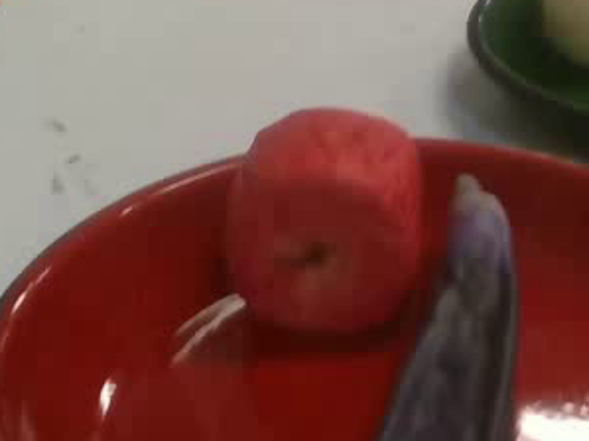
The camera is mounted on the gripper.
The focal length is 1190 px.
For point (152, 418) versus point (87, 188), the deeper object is point (87, 188).
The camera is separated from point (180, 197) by 42.8 cm.
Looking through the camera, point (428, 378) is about 33.2 cm away.
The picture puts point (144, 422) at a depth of 36.8 cm.
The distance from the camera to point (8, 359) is 35.3 cm.
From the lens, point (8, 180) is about 51.2 cm away.
